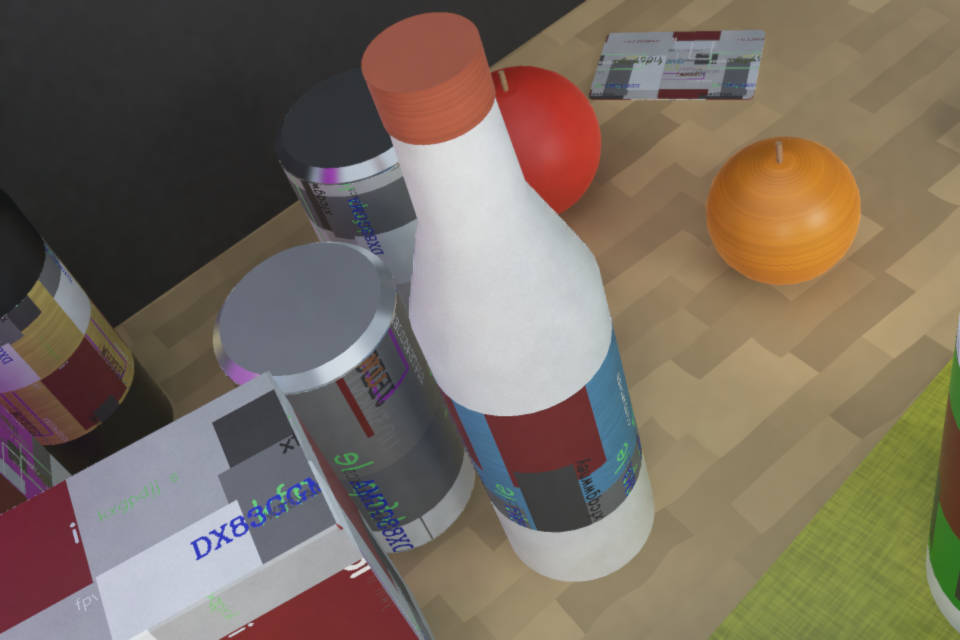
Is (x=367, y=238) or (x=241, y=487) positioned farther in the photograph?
(x=367, y=238)

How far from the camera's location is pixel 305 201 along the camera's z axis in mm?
449

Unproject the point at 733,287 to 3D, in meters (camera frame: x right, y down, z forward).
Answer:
(0.112, -0.014, 0.502)

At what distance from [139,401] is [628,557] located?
226 millimetres

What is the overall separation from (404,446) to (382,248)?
8.8cm

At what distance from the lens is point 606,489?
0.391 metres

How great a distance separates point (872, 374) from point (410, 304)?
0.214 m

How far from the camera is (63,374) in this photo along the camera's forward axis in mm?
461

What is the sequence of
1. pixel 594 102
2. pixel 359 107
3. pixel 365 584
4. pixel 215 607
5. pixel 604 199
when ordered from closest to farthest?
pixel 215 607, pixel 365 584, pixel 359 107, pixel 604 199, pixel 594 102

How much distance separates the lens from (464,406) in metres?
0.352

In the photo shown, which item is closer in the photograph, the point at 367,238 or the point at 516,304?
the point at 516,304

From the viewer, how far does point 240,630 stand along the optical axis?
301 millimetres

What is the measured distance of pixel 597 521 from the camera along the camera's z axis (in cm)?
40.1

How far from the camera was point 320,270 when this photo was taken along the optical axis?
1.295 ft

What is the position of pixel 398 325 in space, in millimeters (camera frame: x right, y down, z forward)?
(-28, 2, 384)

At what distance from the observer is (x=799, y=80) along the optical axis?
574 millimetres

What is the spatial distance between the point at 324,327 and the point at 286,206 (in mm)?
241

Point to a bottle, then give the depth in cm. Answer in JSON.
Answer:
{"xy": [510, 312], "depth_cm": 31.8}
